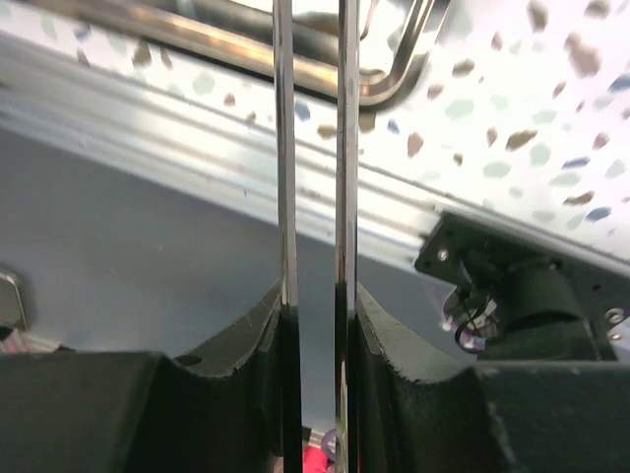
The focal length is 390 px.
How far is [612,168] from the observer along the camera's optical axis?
0.276 meters

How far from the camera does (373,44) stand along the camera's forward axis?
0.252 metres

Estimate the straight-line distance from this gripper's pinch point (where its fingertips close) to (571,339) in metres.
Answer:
0.187

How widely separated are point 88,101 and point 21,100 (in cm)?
6.6

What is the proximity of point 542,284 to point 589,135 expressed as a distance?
0.119 metres

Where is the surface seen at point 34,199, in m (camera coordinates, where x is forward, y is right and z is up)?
(0.412, -0.310, 0.046)

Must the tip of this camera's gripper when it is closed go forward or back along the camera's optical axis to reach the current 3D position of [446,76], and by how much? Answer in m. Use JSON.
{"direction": "forward", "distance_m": 0.109}

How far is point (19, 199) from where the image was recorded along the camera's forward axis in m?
0.418

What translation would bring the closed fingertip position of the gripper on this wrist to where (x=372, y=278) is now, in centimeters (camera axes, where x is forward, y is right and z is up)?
(24.2, 5.1, -1.8)

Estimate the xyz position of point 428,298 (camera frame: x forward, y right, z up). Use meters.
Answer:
(0.396, 0.108, -0.057)

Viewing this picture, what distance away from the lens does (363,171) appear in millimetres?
319

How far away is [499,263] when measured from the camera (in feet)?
1.112

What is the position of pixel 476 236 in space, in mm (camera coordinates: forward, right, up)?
(331, 132, 6)

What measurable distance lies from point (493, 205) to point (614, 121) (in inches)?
3.78

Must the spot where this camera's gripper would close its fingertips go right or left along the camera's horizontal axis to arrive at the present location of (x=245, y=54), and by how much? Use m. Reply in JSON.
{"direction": "left", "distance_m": 0.053}

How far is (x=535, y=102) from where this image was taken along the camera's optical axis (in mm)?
258

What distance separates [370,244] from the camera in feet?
1.191

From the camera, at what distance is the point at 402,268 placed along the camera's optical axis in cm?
37.6

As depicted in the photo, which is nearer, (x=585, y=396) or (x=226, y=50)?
(x=585, y=396)

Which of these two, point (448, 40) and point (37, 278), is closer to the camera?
point (448, 40)

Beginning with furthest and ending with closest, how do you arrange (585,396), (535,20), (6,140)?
(6,140)
(535,20)
(585,396)

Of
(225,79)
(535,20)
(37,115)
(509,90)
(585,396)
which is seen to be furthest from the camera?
(37,115)

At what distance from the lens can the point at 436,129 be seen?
28.3 centimetres

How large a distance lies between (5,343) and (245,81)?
0.684m

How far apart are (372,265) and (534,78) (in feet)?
0.669

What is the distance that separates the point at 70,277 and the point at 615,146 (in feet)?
1.933

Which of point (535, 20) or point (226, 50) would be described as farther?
point (226, 50)
